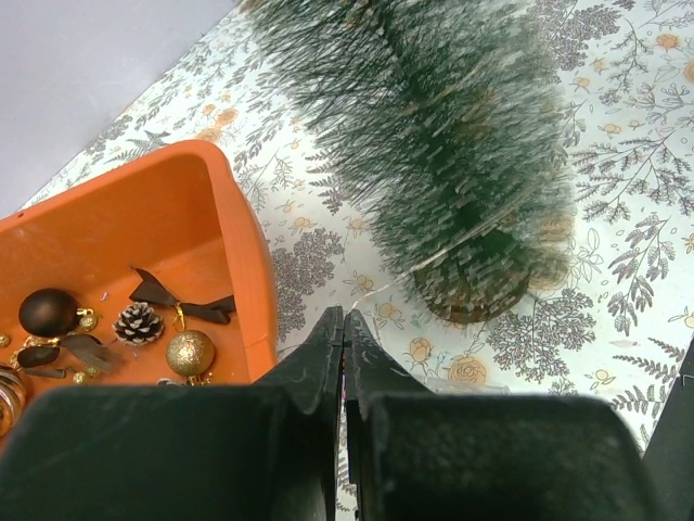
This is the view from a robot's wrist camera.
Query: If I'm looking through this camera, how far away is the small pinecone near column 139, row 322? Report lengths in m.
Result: That's 0.359 m.
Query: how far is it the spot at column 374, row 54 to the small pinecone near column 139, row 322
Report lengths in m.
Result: It's about 0.296 m.
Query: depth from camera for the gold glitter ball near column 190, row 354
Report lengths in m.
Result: The gold glitter ball near column 190, row 354 sits about 0.336 m away.
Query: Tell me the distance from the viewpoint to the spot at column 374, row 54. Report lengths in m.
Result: Close to 0.180 m.
